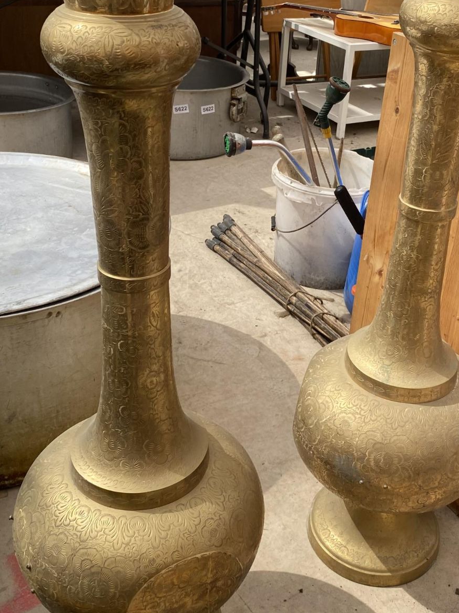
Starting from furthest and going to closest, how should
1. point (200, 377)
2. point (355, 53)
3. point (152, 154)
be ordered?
point (355, 53) → point (200, 377) → point (152, 154)

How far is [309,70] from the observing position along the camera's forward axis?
583 cm

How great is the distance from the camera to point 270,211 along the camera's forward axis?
3.62 metres

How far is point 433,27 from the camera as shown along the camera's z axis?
3.99ft

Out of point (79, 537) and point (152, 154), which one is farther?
point (79, 537)

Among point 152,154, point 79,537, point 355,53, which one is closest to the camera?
point 152,154

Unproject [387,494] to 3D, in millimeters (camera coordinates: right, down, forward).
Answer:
(351, 414, 1578)

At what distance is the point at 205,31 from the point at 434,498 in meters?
4.38

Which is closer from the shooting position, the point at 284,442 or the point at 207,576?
the point at 207,576

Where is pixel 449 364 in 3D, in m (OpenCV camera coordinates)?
(0.50, 0.13, 1.60)

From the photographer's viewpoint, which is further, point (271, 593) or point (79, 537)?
point (271, 593)

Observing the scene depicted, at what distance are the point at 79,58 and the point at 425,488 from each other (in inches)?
45.5

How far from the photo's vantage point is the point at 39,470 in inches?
52.9

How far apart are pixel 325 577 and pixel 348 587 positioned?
6 centimetres

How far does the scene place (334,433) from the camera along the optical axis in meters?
1.59

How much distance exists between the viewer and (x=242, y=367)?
2545 mm

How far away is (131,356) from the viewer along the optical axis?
116 cm

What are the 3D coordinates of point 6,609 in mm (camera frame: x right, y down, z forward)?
(-511, 694, 1733)

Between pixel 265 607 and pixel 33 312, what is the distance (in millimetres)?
910

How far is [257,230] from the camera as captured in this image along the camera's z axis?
11.2ft

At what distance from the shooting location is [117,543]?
122cm

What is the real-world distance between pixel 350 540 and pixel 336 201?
1.36 metres

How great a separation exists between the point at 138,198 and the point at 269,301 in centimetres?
194
